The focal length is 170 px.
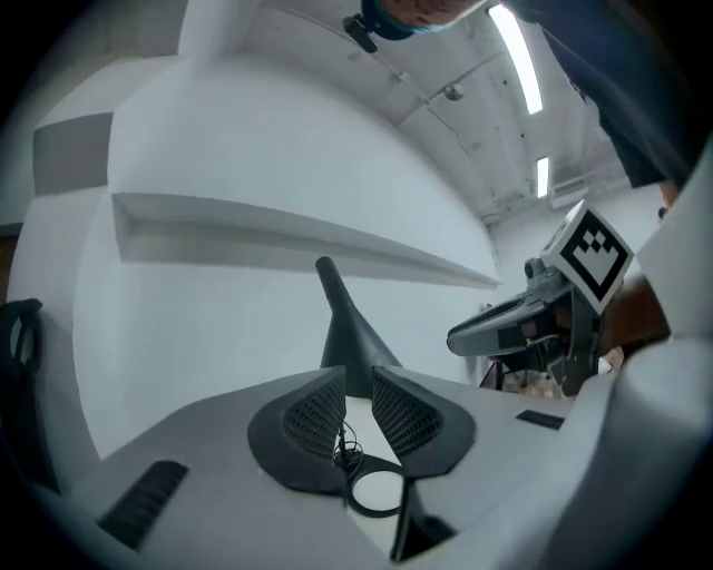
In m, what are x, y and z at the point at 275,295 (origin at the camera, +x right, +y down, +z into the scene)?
(-0.298, 0.041, 0.572)

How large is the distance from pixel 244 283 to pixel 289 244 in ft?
0.772

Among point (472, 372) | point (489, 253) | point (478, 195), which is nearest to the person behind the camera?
point (472, 372)

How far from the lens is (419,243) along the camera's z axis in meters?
0.986

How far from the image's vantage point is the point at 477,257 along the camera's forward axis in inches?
77.95

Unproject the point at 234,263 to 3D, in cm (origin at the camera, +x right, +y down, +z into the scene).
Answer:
(-42.9, -7.3, 50.5)

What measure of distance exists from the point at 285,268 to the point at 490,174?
362.6cm

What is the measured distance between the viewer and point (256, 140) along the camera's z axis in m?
0.472

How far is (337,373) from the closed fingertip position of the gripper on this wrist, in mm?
25

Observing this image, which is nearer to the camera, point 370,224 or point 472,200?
point 370,224

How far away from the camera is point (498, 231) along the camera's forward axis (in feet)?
11.497

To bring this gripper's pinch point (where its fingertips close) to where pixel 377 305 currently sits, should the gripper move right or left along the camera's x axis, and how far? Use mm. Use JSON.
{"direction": "right", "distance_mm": 91}

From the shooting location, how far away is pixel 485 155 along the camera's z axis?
186.6 centimetres

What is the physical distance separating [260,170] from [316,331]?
0.624 m

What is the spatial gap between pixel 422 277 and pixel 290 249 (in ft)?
3.148

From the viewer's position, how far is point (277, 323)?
21.74 inches

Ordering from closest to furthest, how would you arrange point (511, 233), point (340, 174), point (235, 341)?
point (235, 341) → point (340, 174) → point (511, 233)

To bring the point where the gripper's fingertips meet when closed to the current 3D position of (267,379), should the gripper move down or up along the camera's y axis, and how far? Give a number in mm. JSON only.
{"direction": "down", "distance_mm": 265}

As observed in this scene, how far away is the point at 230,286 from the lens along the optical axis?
0.481m

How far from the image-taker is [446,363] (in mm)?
1181

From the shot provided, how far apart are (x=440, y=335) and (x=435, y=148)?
226.6 centimetres

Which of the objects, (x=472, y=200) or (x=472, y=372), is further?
(x=472, y=200)

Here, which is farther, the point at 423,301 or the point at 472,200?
the point at 472,200

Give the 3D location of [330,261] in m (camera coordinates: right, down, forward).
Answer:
(-0.065, -0.055, 0.389)

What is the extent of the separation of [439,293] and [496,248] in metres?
3.811

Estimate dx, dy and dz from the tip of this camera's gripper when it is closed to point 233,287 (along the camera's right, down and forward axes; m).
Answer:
(-0.425, -0.042, 0.378)

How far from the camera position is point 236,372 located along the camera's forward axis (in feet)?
1.402
